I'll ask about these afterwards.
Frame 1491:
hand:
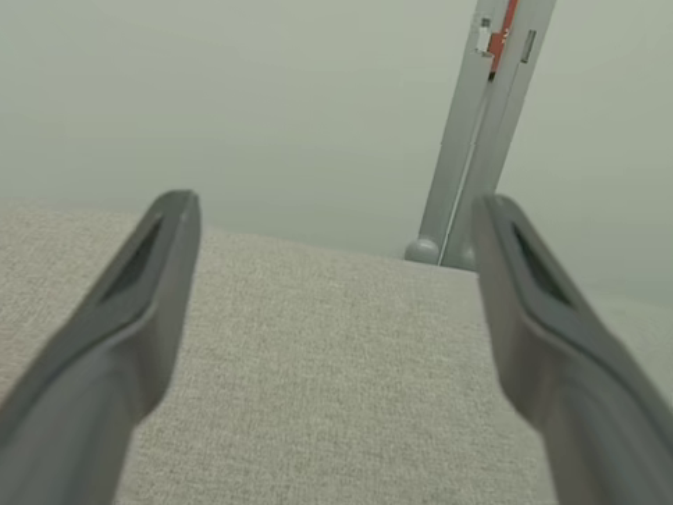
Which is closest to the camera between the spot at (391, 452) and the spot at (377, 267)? The spot at (391, 452)
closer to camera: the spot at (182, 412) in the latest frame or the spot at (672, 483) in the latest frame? The spot at (672, 483) in the latest frame
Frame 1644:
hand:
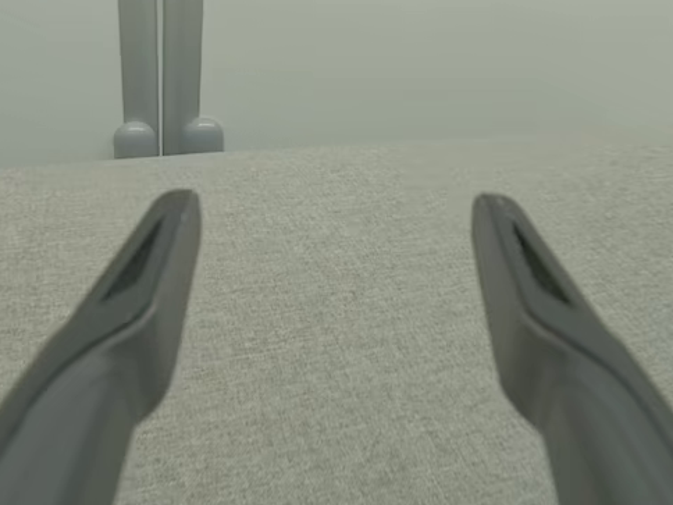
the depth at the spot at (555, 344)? 3.1 inches
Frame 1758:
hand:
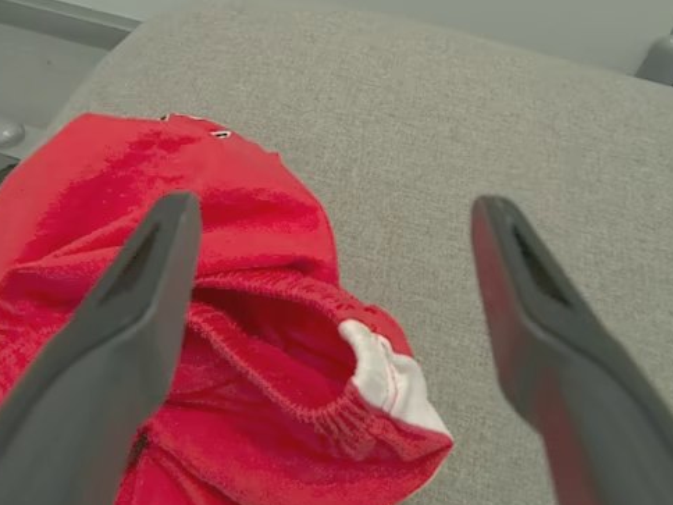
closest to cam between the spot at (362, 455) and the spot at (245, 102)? The spot at (362, 455)
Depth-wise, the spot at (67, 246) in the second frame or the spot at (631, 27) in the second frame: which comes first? The spot at (67, 246) in the second frame
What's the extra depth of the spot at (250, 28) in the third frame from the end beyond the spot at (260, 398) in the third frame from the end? 14.5 inches
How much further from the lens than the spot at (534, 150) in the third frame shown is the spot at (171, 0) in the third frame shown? 17.4 inches
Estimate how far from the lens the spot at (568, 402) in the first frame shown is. 3.0 inches
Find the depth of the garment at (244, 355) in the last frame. 7.8 inches
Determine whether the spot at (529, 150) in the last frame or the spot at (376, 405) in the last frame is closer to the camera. The spot at (376, 405) in the last frame
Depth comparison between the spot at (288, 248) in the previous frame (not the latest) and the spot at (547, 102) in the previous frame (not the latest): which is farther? The spot at (547, 102) in the previous frame (not the latest)
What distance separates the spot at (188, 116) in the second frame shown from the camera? 26.1 inches
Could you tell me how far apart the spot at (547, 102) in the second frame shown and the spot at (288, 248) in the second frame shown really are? 23.6 inches
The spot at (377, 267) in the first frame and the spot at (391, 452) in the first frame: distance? 7.4 inches
